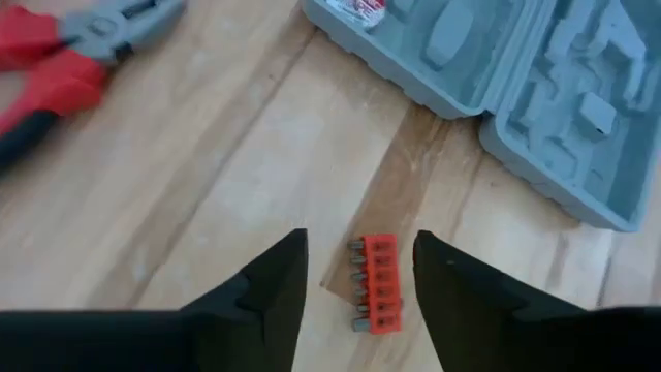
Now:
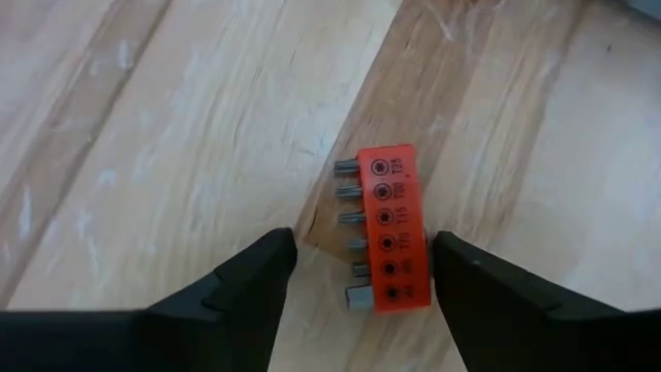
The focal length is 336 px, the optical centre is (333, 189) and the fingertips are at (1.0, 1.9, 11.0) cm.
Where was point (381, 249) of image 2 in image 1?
[376, 295]
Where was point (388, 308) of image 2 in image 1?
[378, 331]
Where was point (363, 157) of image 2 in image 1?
[367, 240]
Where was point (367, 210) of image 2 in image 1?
[369, 271]
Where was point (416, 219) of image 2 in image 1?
[396, 279]
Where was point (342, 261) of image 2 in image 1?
[350, 303]
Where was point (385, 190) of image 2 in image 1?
[380, 260]
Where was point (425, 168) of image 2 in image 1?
[398, 248]
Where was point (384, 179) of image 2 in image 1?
[380, 253]
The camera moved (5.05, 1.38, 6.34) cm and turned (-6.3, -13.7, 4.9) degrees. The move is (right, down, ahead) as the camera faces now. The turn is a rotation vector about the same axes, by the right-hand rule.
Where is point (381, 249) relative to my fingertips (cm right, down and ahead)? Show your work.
Same point in image 1: (376, 295)
Lens distortion: small
Corrected for the turn = (376, 295) rotated by (6.3, 13.7, -4.9) degrees = (467, 253)
Disparity in x = 467 - 381 = 86 px
Pixels from centre = 467 - 333 = 134 px
Depth = (focal length * move right - pixels from centre * move ahead) / disparity = (336 * 5.05 - 134 * 6.34) / 86 = (1696.8 - 849.56) / 86 = 847.24 / 86 = 9.9 cm
Right of the camera = (x - centre x) * depth / focal length = (381 - 333) * 9.9 / 336 = 1.4 cm
Down from the camera = (y - centre y) * depth / focal length = (249 - 189) * 9.9 / 336 = 1.8 cm
From the fingertips = (right, down, depth) - fingertips = (1.4, 1.8, 9.9) - (1.0, 1.9, 11.0) = (0.4, -0.1, -1.1) cm
Between the fingers? yes
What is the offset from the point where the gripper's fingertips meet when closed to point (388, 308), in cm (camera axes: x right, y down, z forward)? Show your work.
Same point in image 1: (378, 331)
Lens distortion: small
Corrected for the turn = (378, 331) rotated by (6.3, 13.7, -4.9) degrees = (472, 289)
Disparity in x = 472 - 388 = 84 px
Pixels from centre = 472 - 333 = 139 px
Depth = (focal length * move right - pixels from centre * move ahead) / disparity = (336 * 5.05 - 139 * 6.34) / 84 = (1696.8 - 881.26) / 84 = 815.54 / 84 = 9.7 cm
Right of the camera = (x - centre x) * depth / focal length = (388 - 333) * 9.7 / 336 = 1.6 cm
Down from the camera = (y - centre y) * depth / focal length = (308 - 189) * 9.7 / 336 = 3.4 cm
From the fingertips = (right, down, depth) - fingertips = (1.6, 3.4, 9.7) - (1.0, 1.9, 11.0) = (0.6, 1.5, -1.3) cm
Between the fingers? maybe
